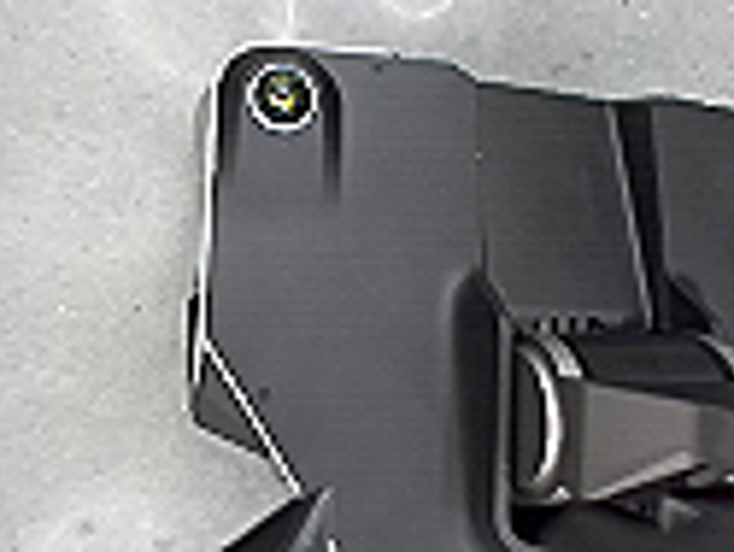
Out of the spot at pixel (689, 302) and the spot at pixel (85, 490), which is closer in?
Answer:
the spot at pixel (689, 302)
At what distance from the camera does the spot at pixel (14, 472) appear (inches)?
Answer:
about 26.6 inches
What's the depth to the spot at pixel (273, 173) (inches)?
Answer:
about 17.0 inches
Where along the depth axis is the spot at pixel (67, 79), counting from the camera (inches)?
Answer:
about 27.0 inches
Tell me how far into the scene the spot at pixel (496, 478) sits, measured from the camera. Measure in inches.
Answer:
about 15.8 inches
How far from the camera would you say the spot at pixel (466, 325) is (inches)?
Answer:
about 17.0 inches
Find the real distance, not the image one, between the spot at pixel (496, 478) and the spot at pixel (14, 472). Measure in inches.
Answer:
about 23.5 inches
